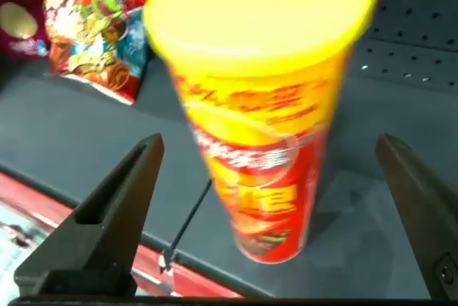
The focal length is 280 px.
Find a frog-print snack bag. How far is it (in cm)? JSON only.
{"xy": [93, 26], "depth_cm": 35.4}
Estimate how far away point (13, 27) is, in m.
0.42
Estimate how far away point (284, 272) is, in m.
0.23
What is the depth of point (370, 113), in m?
0.32
